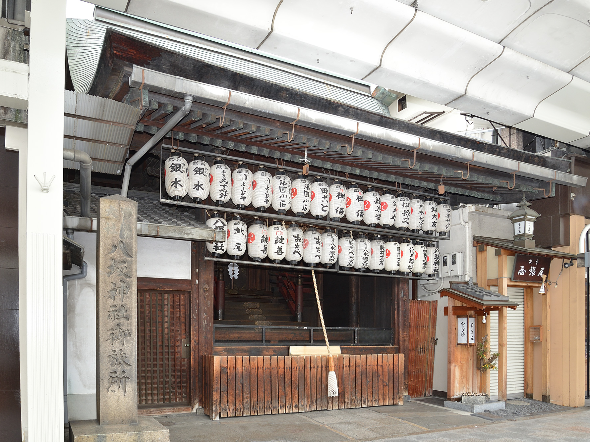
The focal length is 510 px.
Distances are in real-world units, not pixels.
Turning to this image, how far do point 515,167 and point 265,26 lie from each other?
7.08m

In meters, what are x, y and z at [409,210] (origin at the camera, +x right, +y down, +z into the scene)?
(2.84, -0.25, 12.59)

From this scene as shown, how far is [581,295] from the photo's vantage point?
13050mm

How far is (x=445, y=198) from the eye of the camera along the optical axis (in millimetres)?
13203

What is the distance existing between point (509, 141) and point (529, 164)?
4.07m

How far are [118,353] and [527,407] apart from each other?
10539 millimetres

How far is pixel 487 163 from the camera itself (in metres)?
11.5

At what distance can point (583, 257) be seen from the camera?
1292 cm

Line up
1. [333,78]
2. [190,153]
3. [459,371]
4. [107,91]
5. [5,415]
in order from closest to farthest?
[5,415] < [107,91] < [190,153] < [459,371] < [333,78]

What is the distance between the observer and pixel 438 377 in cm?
1366

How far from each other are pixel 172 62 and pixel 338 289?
971cm

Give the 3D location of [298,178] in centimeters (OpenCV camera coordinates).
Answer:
(8, -92, 1100)

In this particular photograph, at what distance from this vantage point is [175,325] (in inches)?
401

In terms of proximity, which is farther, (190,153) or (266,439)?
(190,153)

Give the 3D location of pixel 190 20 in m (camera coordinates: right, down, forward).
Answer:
(-1.58, -3.02, 7.63)

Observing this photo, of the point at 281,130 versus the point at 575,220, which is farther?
the point at 575,220

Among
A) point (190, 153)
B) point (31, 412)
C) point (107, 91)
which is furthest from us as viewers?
point (190, 153)

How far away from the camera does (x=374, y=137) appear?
9985mm

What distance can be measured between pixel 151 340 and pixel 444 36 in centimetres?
788

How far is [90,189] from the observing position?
8.37 m

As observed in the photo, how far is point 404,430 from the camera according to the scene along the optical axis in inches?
378

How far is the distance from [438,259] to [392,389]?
3.45m

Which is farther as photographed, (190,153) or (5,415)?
(190,153)
